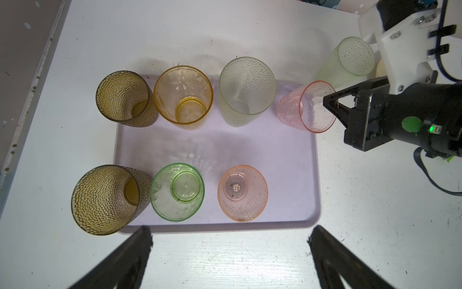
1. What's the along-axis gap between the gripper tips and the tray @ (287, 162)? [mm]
211
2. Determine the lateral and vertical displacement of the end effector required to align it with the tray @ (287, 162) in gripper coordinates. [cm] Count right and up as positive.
11.8, -9.6
